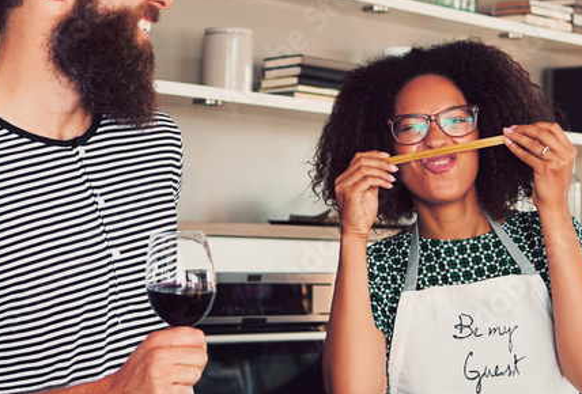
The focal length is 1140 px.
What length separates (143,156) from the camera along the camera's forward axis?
164 centimetres

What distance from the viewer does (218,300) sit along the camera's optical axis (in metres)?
3.17

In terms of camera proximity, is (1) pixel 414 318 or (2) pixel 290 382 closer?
(1) pixel 414 318

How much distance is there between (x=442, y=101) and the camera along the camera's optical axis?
6.81ft

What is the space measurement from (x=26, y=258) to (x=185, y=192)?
226 centimetres

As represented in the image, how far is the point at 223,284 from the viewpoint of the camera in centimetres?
317

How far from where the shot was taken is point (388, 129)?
2.23 metres

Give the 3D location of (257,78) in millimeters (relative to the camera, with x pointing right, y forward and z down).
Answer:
(-115, 3916, -403)

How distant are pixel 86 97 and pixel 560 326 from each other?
0.87 metres

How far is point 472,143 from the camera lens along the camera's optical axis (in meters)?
1.99

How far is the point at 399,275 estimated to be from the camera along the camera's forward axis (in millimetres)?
2052

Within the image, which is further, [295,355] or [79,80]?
[295,355]

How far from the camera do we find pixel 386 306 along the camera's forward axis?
202cm

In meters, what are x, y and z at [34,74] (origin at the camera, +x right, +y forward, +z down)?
(-0.35, 1.56, -0.17)

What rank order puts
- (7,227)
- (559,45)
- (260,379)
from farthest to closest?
(559,45) > (260,379) > (7,227)

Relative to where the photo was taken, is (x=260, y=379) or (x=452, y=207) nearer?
(x=452, y=207)

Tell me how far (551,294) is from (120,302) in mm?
788

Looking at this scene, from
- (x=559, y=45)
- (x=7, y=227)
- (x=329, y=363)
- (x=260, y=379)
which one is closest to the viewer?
(x=7, y=227)

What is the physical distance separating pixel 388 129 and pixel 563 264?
490 millimetres

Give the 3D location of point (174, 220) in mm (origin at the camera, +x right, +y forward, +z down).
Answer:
(-171, 1679, 35)

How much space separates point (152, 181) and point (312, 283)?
5.88ft

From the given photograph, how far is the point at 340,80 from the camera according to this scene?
382 cm

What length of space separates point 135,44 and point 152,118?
12cm
